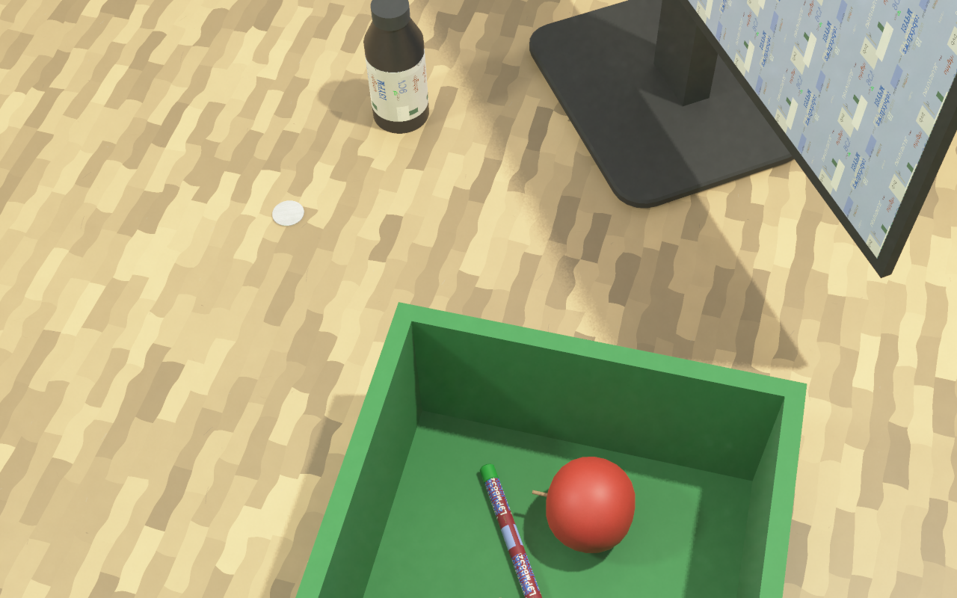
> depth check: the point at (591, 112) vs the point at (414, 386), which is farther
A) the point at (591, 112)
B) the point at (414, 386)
A)
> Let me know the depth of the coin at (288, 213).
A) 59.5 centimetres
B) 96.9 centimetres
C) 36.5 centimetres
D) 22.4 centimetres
B)
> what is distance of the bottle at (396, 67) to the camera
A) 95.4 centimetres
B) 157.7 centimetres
A)
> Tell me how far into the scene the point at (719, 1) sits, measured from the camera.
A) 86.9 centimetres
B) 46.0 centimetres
A)
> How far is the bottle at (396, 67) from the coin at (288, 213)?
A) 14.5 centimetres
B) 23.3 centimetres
A)
